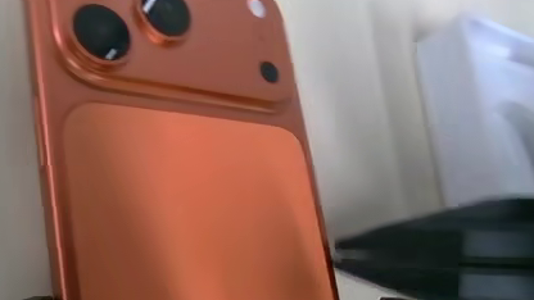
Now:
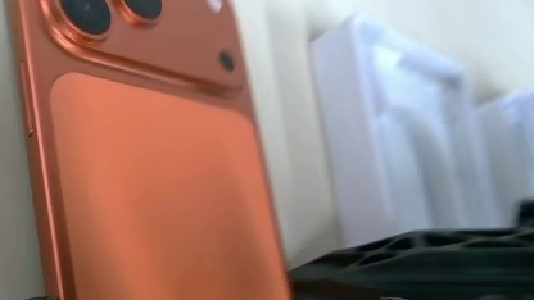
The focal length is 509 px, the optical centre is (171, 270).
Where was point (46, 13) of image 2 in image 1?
[60, 43]
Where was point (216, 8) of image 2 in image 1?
[258, 16]
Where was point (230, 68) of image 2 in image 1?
[274, 80]
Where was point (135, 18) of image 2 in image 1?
[160, 37]
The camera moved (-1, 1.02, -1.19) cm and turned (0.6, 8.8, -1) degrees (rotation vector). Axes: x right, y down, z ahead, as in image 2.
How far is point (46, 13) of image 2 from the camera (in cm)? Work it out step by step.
In image 1: (60, 43)
Lens distortion: small
Without the rotation = (60, 43) rotated by (-0.6, -8.8, 1) degrees = (-20, 36)
Parallax in x = -20 - 46 = -66 px
Pixels from centre = -20 - 171 = -191 px
Depth = (focal length × move right - pixels from centre × move ahead) / parallax = (509 × (-1) - (-191) × (-1.19)) / (-66) = (-509 - 227.29) / (-66) = -736.29 / (-66) = 11.2 cm
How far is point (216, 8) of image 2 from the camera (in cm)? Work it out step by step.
In image 1: (258, 16)
Lens distortion: small
Without the rotation = (258, 16) rotated by (-0.6, -8.8, 1) degrees = (183, 27)
Parallax in x = 183 - 216 = -33 px
Pixels from centre = 183 - 171 = 12 px
Depth = (focal length × move right - pixels from centre × move ahead) / parallax = (509 × (-1) - 12 × (-1.19)) / (-33) = (-509 - (-14.28)) / (-33) = -494.72 / (-33) = 15.0 cm
